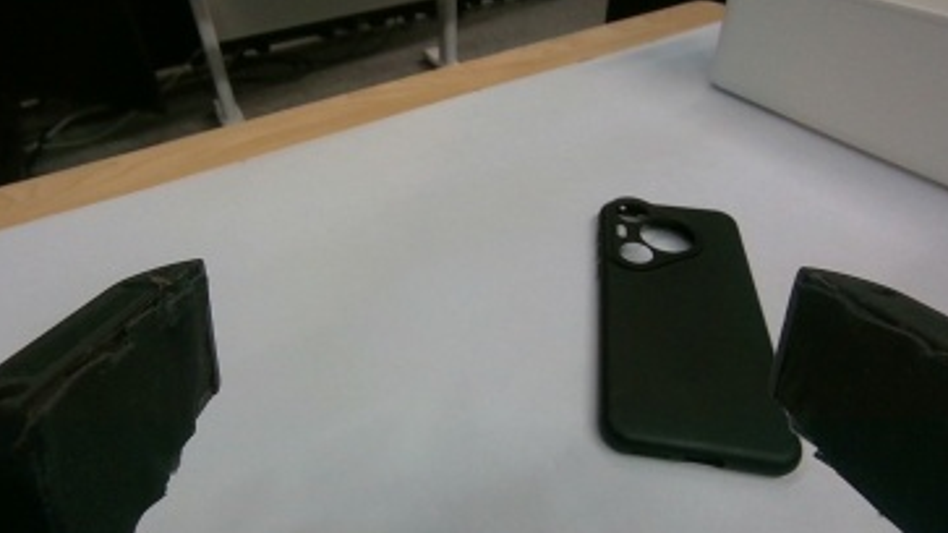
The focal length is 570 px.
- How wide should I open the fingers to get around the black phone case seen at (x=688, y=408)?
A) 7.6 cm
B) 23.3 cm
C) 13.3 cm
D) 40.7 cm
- A)
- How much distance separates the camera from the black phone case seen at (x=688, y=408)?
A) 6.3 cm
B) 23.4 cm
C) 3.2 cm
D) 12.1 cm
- B)
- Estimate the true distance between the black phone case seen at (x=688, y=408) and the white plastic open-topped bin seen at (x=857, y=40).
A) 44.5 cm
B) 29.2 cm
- B)
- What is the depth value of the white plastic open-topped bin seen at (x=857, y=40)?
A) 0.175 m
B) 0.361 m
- B)
